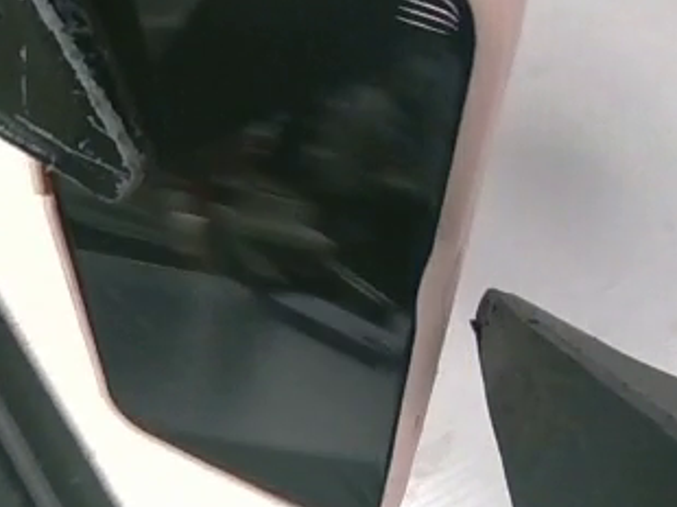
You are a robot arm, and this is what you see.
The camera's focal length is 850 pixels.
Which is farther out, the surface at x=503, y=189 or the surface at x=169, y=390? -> Given the surface at x=503, y=189 and the surface at x=169, y=390, the farther one from the lens is the surface at x=503, y=189.
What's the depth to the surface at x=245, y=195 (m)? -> The estimated depth of the surface at x=245, y=195 from the camera is 0.128 m.
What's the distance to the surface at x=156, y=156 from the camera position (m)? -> From the lens, the surface at x=156, y=156 is about 0.129 m away.
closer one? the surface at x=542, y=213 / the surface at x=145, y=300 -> Between the surface at x=542, y=213 and the surface at x=145, y=300, the one that comes first in depth is the surface at x=145, y=300.
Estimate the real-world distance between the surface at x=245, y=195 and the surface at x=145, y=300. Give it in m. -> The distance of the surface at x=245, y=195 from the surface at x=145, y=300 is about 0.042 m.
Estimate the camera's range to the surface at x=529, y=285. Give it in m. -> The surface at x=529, y=285 appears at a camera distance of 0.296 m.
